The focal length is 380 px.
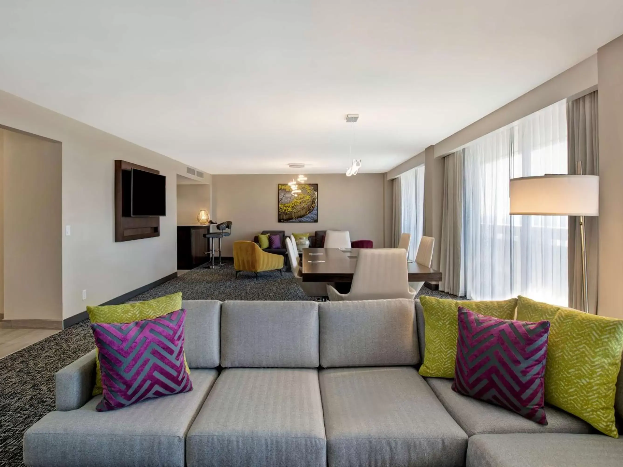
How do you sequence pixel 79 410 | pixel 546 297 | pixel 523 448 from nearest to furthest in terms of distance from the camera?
1. pixel 523 448
2. pixel 79 410
3. pixel 546 297

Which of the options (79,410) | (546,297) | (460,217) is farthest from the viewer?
(460,217)

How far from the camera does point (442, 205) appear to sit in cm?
603

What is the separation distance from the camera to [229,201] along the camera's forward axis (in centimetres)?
1030

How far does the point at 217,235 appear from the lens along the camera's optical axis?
30.0ft

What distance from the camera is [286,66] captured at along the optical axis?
2847 mm

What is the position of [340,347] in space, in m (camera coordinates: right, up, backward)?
(0.16, -0.62, -2.05)

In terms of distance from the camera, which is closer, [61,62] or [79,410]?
[79,410]

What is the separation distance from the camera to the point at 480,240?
4920 millimetres

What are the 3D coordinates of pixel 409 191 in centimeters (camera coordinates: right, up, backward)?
(219, 93, -841)

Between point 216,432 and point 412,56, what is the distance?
2.59m

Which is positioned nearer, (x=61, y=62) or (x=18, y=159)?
(x=61, y=62)

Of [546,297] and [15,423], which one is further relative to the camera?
[546,297]

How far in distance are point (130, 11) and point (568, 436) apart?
285 cm

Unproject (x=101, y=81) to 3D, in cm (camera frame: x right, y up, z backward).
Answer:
(-173, 126, -317)

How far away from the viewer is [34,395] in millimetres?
2614

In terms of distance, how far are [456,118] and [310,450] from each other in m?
4.05

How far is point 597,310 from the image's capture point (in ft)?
8.50

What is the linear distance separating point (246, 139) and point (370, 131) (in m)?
1.84

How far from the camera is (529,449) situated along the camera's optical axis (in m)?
1.31

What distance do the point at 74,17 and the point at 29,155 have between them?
276cm

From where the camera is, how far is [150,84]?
3251 mm

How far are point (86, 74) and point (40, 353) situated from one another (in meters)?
2.47
